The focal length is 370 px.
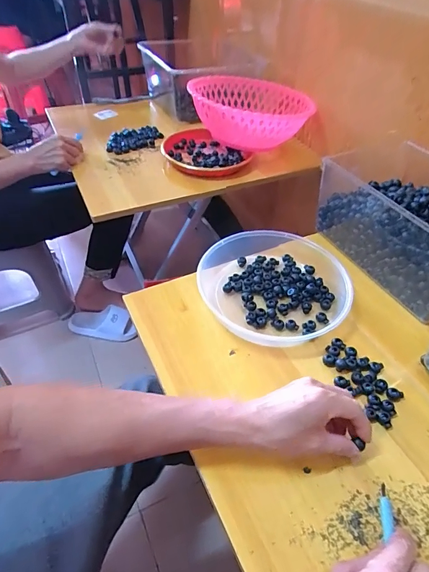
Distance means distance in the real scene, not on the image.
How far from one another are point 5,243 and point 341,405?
0.930m

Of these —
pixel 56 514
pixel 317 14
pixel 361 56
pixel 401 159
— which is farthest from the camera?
pixel 361 56

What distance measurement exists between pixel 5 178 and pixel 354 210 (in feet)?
2.307

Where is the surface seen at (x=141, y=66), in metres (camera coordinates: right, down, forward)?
(-0.299, -0.891, 1.488)

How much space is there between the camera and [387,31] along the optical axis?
3.464 feet

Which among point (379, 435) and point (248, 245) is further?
point (248, 245)

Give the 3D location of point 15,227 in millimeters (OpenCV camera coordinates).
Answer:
(-512, -149, 939)

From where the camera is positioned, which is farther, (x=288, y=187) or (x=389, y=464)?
(x=288, y=187)

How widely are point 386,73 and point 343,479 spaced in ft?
3.998

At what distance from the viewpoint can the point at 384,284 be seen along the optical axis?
610 millimetres

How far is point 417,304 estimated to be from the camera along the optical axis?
558 mm

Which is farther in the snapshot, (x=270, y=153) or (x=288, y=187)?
(x=288, y=187)

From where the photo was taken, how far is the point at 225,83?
100.2cm

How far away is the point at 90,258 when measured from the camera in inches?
44.54

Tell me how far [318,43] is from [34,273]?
3.528ft

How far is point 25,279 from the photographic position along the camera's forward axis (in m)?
1.298

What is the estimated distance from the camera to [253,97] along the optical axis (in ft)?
3.355

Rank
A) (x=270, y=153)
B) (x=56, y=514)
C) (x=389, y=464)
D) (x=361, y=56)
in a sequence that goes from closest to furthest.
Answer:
(x=389, y=464) → (x=56, y=514) → (x=270, y=153) → (x=361, y=56)

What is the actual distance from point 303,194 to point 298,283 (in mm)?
786

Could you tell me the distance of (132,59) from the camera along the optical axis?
1467 millimetres

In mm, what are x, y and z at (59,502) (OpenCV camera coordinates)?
(-205, 287, 484)

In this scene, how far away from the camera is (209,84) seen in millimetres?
968

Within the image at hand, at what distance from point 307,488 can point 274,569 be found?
8.0 cm
